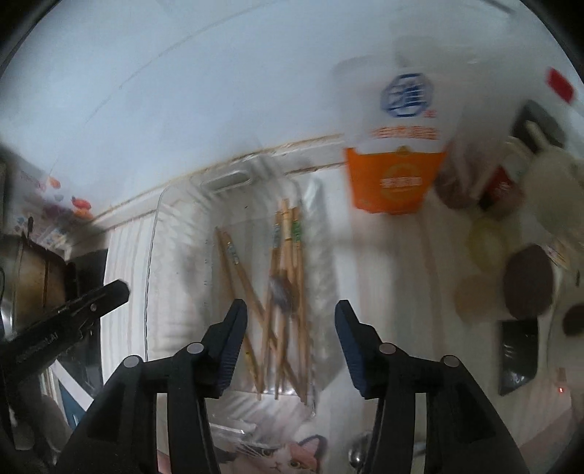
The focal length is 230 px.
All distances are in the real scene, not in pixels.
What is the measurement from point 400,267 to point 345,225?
8.3 centimetres

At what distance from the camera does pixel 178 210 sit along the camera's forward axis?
0.359 m

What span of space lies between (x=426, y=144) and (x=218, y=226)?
28.4cm

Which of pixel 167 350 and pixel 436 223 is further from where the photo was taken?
pixel 167 350

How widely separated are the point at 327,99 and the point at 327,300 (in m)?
0.220

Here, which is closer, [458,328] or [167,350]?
[458,328]

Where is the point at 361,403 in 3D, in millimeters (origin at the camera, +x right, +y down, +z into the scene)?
(82, 180, 204)

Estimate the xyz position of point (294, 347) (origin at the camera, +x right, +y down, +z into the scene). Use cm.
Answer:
(0.5, 11.6, 24.5)

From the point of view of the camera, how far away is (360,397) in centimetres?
20.7

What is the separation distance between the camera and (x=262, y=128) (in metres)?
0.235

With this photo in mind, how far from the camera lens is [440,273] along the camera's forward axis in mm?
220

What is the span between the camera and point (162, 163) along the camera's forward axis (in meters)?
0.272

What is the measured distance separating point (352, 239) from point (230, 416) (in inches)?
11.35

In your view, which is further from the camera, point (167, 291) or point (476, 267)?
point (167, 291)

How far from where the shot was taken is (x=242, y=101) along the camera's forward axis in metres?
0.193

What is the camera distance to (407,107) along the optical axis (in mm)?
117

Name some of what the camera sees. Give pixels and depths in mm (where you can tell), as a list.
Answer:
- orange-and-white carton (394,160): 169 mm
- tray (226,182): 314 mm
- metal pot (26,281)

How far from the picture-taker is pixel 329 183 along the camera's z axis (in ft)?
0.951
